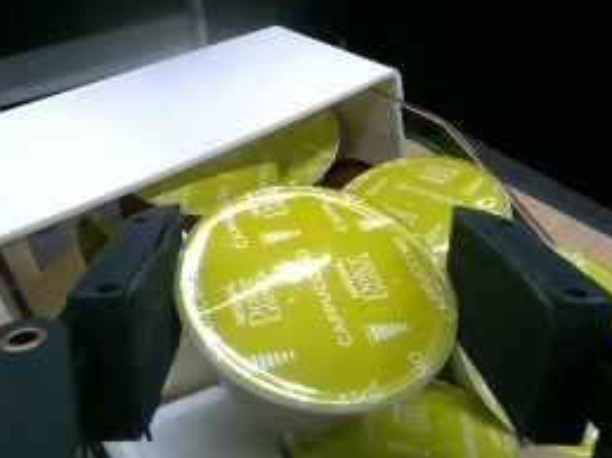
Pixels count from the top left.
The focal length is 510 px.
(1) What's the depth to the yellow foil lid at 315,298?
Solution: 0.087 metres
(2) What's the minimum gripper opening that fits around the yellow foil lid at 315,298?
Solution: 0.047 metres
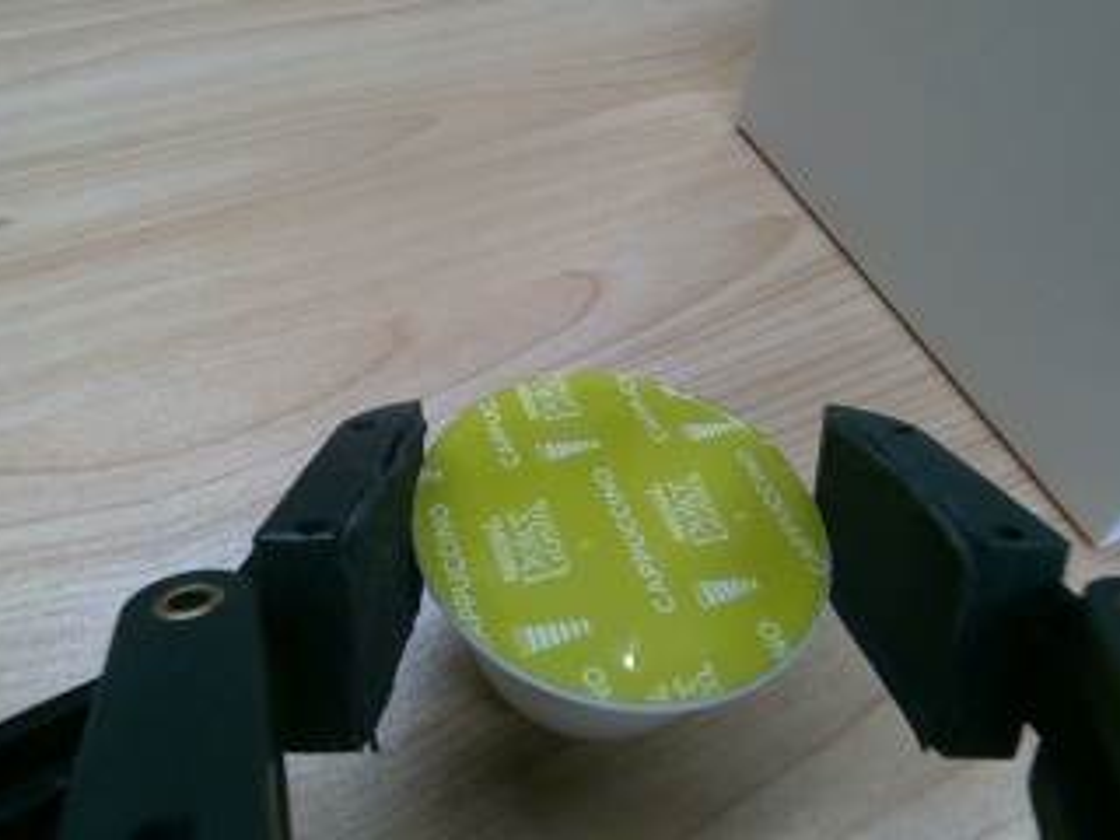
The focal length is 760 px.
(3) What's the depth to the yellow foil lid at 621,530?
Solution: 0.087 metres
